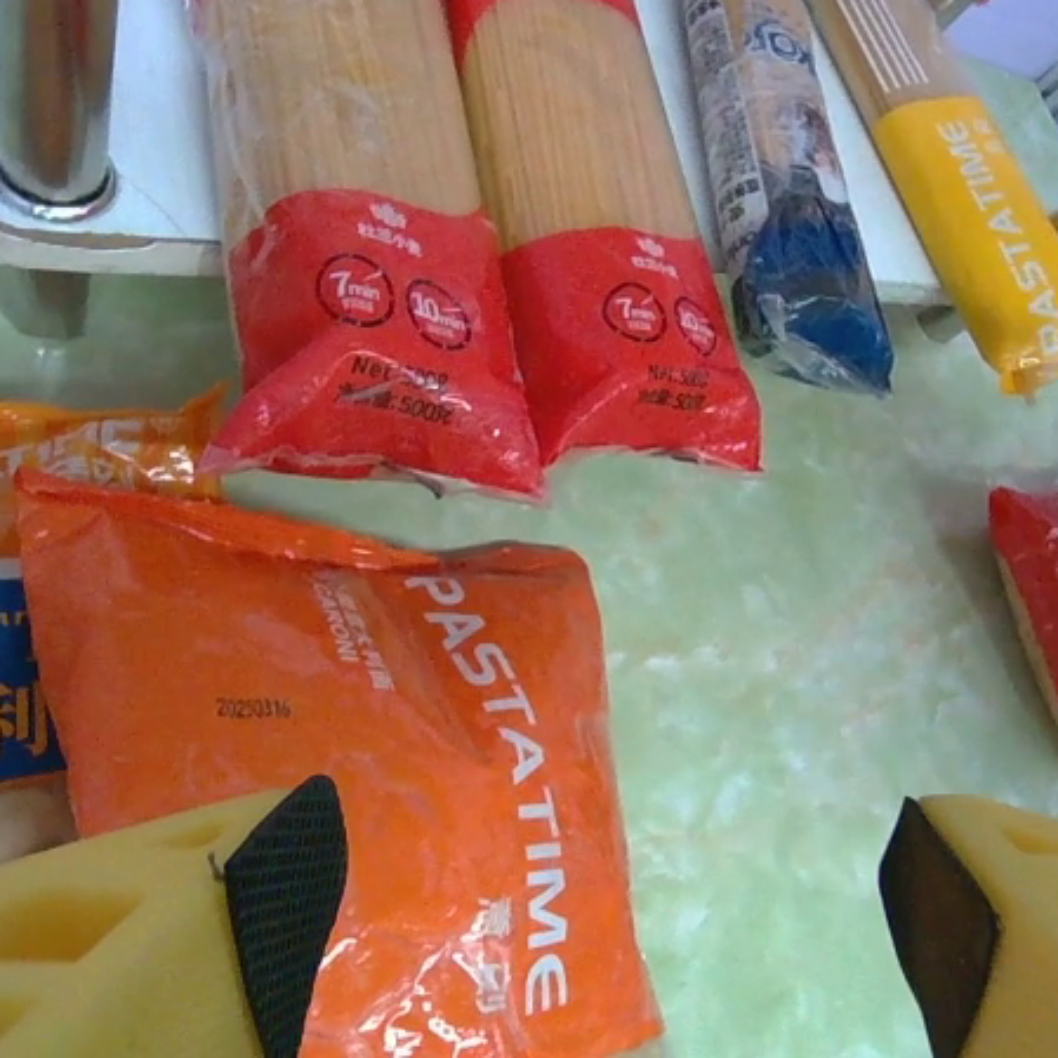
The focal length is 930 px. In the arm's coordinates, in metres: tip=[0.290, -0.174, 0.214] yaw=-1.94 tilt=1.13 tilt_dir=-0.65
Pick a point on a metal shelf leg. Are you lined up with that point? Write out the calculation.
Metal shelf leg: pixel (57, 69)
Going straight down, the gripper lands at: (236, 936)
Offset right in the image: about -0.093 m
Offset up in the image: about 0.157 m
Image right, in the arm's axes = (cos(yaw), sin(yaw)) = (cos(-1.94), sin(-1.94)) = (-0.361, -0.933)
Image up, in the arm's axes = (-sin(yaw), cos(yaw)) = (0.933, -0.361)
Move = offset right * image right + offset up * image up = -0.093 * (-0.361, -0.933) + 0.157 * (0.933, -0.361) = (0.180, 0.030) m
New position = tip + move = (0.290, -0.174) + (0.180, 0.030) = (0.470, -0.144) m
Distance to move = sqrt(0.180^2 + 0.030^2) = 0.182 m
Lined up (within 0.02 m)? 0.182 >= 0.02, so no
